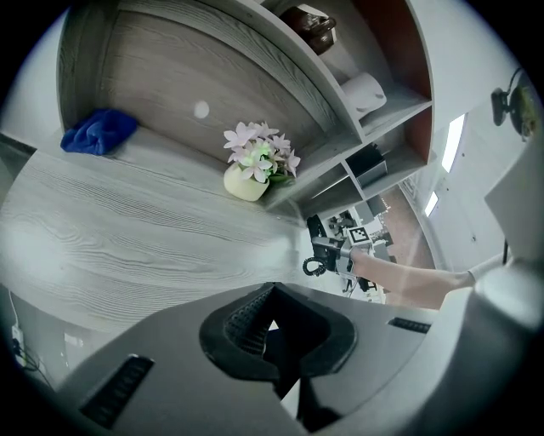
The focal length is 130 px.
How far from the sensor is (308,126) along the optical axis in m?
0.307

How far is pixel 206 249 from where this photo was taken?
24.3cm

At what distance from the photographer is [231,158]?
28.3 cm

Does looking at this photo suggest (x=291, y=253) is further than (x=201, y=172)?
Yes

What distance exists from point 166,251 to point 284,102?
413 millimetres

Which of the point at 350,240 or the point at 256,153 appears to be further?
the point at 350,240

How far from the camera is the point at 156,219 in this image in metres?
0.194

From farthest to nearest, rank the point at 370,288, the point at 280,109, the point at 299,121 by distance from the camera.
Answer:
the point at 370,288
the point at 299,121
the point at 280,109

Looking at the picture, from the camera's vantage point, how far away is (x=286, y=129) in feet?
1.035

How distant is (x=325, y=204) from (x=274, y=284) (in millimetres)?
518

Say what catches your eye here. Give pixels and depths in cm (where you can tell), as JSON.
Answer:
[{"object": "flower pot", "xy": [249, 183], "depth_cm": 32.9}, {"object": "blue cloth", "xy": [98, 131]}]

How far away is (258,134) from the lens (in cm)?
27.9

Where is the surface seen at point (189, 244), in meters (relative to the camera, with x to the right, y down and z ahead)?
(-0.160, 0.051, 0.223)

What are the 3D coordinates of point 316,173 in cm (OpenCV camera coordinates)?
(11.4, -11.7, 30.9)

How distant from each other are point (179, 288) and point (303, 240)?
17.63 inches

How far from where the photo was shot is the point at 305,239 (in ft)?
1.760

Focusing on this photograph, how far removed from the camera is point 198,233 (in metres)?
0.245

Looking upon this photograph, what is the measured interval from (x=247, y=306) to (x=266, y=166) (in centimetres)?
24.5
